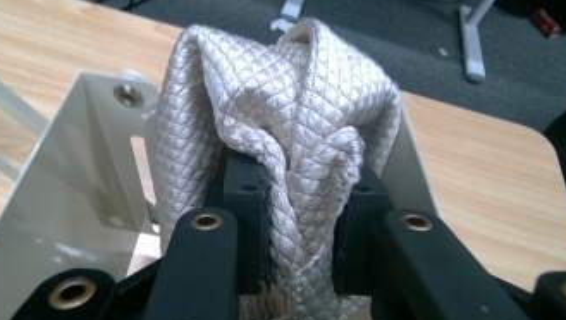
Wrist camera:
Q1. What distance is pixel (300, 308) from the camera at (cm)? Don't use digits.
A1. Eight centimetres.

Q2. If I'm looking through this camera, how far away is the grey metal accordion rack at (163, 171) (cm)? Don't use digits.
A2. Not in this picture.

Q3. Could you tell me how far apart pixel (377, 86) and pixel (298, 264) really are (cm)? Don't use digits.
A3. Five centimetres.

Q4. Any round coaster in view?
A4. No.

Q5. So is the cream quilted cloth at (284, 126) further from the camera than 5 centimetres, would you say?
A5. Yes.

